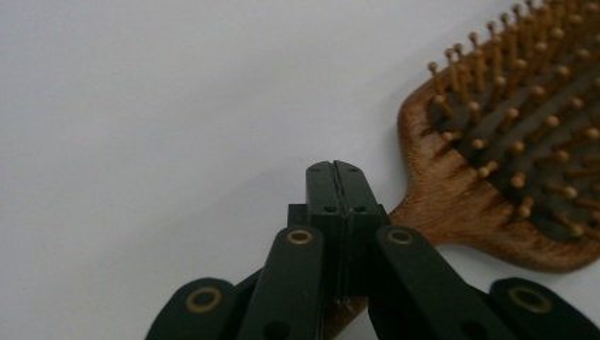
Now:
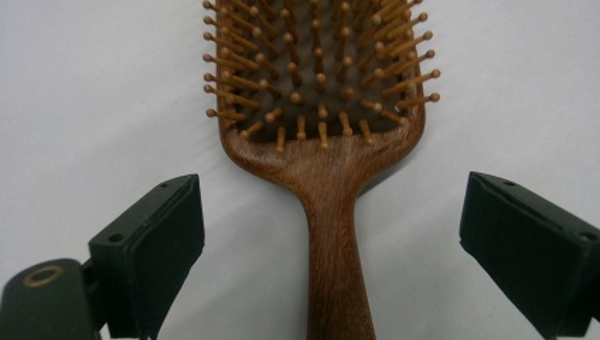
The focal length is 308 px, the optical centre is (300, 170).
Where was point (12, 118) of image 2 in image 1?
[156, 179]
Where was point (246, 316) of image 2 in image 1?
out of view
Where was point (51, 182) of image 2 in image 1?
[206, 253]
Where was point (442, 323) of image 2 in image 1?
out of view
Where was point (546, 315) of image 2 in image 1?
on the gripper
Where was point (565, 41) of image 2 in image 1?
out of view
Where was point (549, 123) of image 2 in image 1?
out of view
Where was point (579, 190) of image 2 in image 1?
out of view
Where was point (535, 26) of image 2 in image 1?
out of view
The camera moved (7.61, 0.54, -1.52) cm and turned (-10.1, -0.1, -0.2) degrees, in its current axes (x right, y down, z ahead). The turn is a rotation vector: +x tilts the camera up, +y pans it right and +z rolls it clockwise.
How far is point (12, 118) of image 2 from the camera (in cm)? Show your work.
Match in image 1: (156, 179)
Lens distortion: small
Without the rotation = (156, 179) rotated by (10.1, 0.1, 0.2) degrees = (155, 124)
Shift in x = 155 - 12 = 143 px
Pixels from centre = 155 - 300 = -145 px
Depth = (focal length · move right - pixels from centre · move ahead) / shift = (308 · 7.61 - (-145) · (-1.52)) / 143 = (2343.88 - 220.4) / 143 = 2123.48 / 143 = 14.8 cm
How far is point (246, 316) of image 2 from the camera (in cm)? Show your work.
Match in image 1: out of view, so can't triangulate
Estimated depth ≈ 12.1 cm
